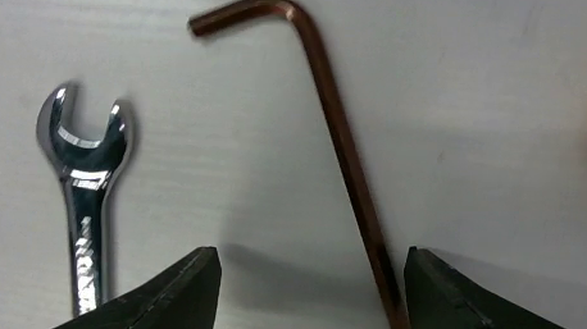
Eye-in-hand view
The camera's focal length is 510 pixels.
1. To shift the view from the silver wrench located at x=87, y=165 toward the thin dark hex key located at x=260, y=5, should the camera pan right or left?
Right.
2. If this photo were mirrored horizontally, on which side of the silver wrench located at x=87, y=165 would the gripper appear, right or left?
Left.
